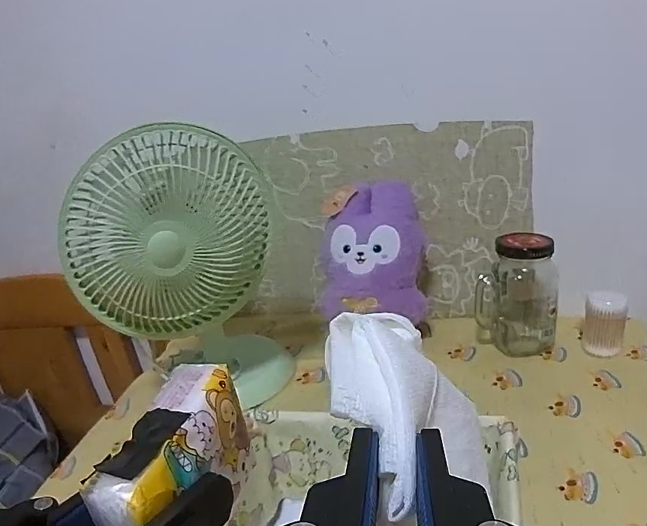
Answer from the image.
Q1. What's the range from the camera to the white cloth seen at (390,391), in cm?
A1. 12.0 centimeters.

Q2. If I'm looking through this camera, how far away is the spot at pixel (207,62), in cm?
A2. Estimated at 63.3 centimeters.

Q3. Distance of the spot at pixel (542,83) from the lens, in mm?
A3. 527 millimeters.

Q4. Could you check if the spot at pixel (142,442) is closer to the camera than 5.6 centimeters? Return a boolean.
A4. false

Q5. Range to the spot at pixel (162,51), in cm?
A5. 64.3 centimeters or so.

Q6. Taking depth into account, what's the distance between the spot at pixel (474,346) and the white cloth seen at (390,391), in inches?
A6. Straight line: 19.1 inches.

